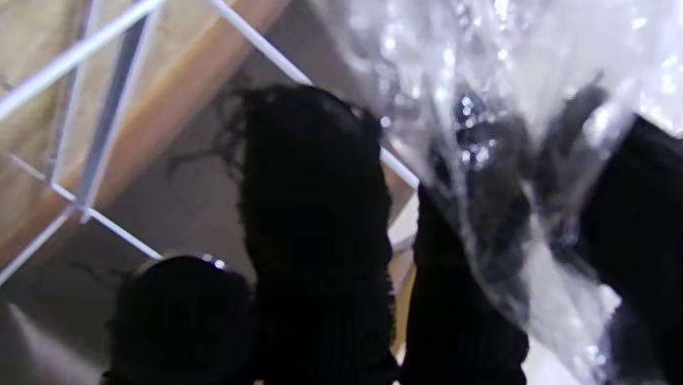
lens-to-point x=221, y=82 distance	475 mm
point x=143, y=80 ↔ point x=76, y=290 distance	161 mm
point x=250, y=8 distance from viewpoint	488 mm
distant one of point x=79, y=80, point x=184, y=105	point x=184, y=105
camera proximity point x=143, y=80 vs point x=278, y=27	point x=143, y=80
